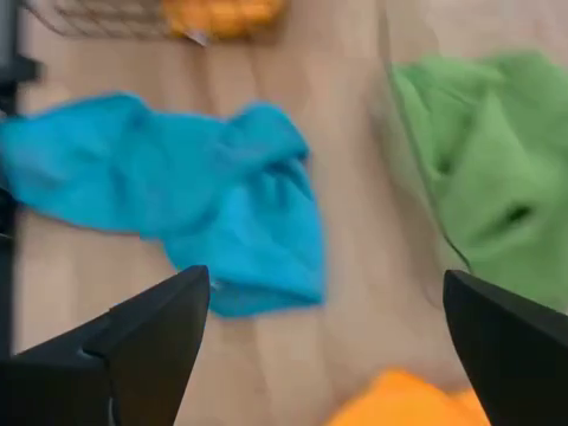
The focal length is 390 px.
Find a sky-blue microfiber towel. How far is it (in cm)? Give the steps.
Pixel: (192, 179)
Edge pixels: (16, 194), (318, 214)
Span in the image = sqrt((318 - 16)^2 + (214 - 194)^2) = 303 px
Actual span: about 25.4 cm
Depth = focal length * actual span / span in the image = 390 * 25.4 / 303 = 32.7 cm
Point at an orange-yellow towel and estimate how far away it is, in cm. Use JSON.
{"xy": [402, 401], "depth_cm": 25.6}
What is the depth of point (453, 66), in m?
0.313
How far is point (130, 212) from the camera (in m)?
0.308
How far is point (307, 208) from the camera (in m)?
0.310
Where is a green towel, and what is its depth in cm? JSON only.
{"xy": [521, 134], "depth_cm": 27.7}
